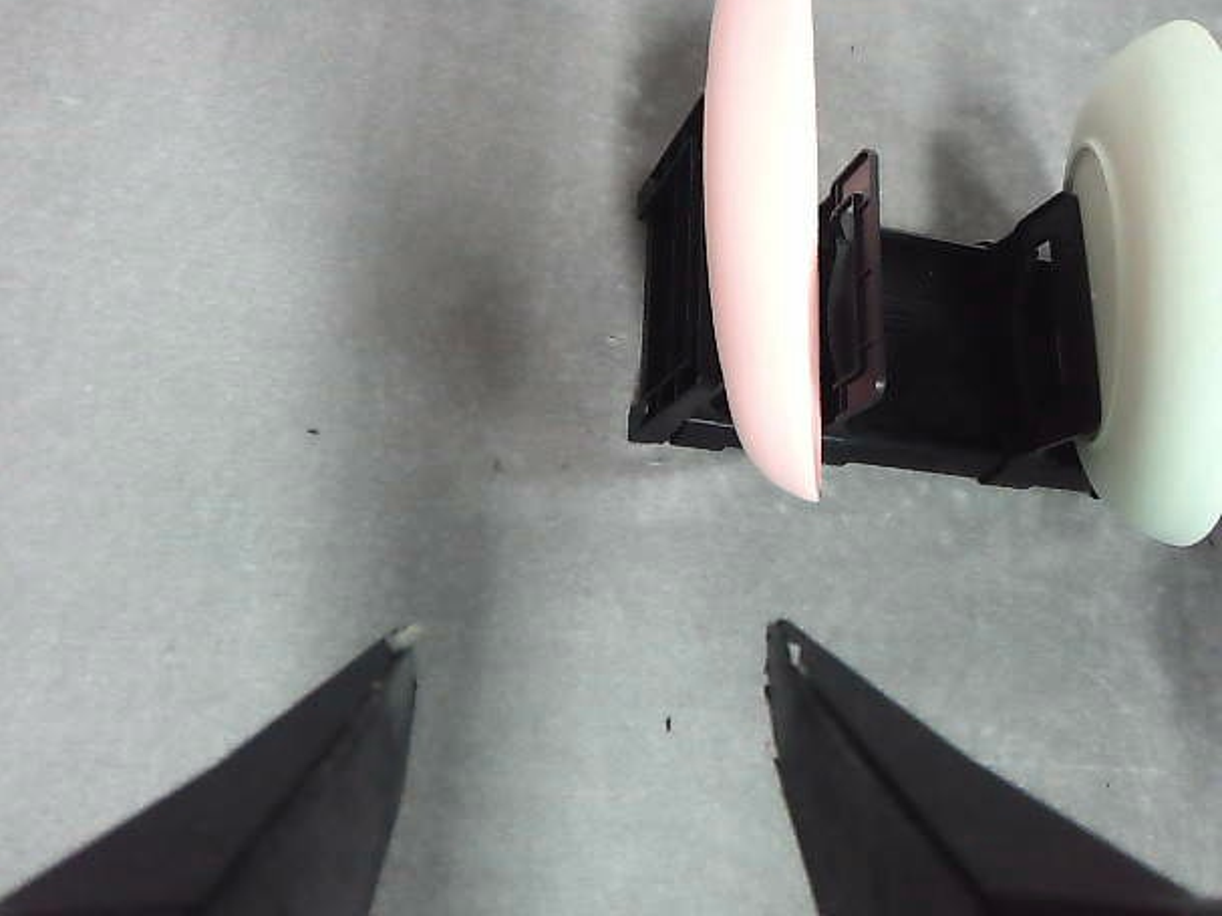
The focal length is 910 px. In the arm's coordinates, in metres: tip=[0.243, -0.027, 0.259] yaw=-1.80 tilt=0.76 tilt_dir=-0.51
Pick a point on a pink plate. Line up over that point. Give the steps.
Pink plate: at (759, 99)
Where the gripper would land: (435, 734)
Gap right in the image ≈ 0.059 m
Gap up in the image ≈ 0.149 m
Image right, in the arm's axes = (cos(yaw), sin(yaw)) = (cos(-1.80), sin(-1.80)) = (-0.227, -0.974)
Image up, in the arm's axes = (-sin(yaw), cos(yaw)) = (0.974, -0.227)
Move = gap right · image right + gap up · image up = 0.059 · (-0.227, -0.974) + 0.149 · (0.974, -0.227) = (0.132, -0.091) m
Goal = tip + move = (0.243, -0.027) + (0.132, -0.091) = (0.375, -0.118) m
Length of the move = √(0.132² + (-0.091)²) = 0.160 m
Lined up before moving (within 0.02 m)? 0.160 ≥ 0.02, so no
